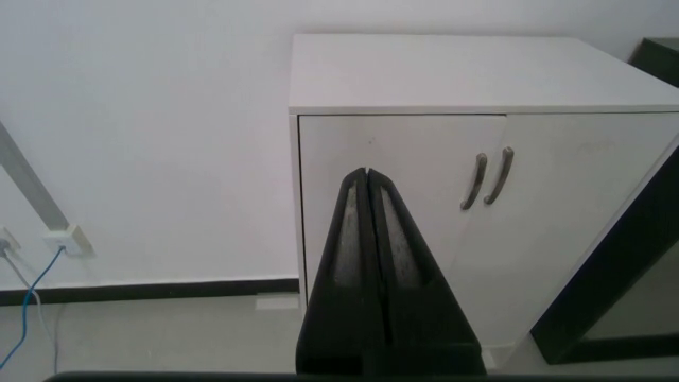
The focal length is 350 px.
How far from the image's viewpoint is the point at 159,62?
1.894ft

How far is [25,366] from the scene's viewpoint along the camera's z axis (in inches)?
34.10

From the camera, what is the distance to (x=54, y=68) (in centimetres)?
57.0

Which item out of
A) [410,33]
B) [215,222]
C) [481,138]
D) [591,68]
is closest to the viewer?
[481,138]

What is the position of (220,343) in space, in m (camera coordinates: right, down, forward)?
(-0.309, 0.385, 0.911)

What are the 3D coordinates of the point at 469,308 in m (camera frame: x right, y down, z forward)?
(0.250, 0.214, 0.664)

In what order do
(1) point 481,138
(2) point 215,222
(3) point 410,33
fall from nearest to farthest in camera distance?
1. (1) point 481,138
2. (3) point 410,33
3. (2) point 215,222

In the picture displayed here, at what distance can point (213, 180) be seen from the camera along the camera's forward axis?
0.739m

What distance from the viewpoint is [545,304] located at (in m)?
0.672

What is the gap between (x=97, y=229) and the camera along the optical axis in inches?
31.66

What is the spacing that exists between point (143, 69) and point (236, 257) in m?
0.497

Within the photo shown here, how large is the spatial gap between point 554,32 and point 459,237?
40.9cm

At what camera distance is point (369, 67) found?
0.444m

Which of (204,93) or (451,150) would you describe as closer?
(451,150)

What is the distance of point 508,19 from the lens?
58.4 cm

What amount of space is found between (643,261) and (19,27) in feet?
3.572

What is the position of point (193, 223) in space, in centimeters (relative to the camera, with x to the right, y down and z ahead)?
(-33.8, 6.4, 81.7)

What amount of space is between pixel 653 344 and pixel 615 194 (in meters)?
0.715

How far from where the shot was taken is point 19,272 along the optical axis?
2.881 feet

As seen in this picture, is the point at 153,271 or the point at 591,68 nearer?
the point at 591,68

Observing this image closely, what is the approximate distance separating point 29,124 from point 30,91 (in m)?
0.069

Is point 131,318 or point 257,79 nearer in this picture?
point 257,79

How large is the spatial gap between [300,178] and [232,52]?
0.303m
